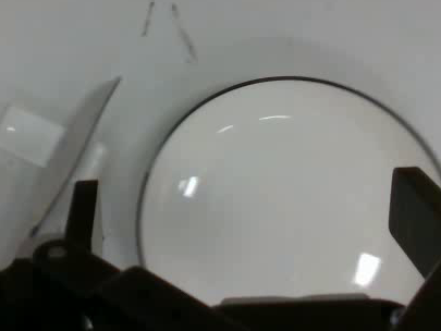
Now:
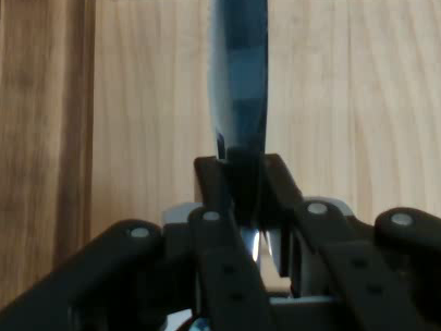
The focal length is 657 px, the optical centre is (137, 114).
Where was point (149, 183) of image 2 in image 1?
out of view
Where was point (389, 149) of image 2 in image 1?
out of view
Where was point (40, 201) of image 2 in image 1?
out of view
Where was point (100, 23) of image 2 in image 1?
out of view
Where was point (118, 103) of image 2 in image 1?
out of view
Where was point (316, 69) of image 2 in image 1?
out of view
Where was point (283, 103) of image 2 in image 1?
out of view
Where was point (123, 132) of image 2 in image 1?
out of view
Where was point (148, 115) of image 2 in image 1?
out of view
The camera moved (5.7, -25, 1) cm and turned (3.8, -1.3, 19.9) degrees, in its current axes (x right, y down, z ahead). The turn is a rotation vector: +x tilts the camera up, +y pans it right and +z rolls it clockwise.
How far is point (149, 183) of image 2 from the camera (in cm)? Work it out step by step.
Match in image 1: out of view, so can't triangulate
Estimated depth ≈ 43.0 cm
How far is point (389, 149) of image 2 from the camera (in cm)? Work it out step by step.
Match in image 1: out of view, so can't triangulate
Estimated depth ≈ 40.2 cm
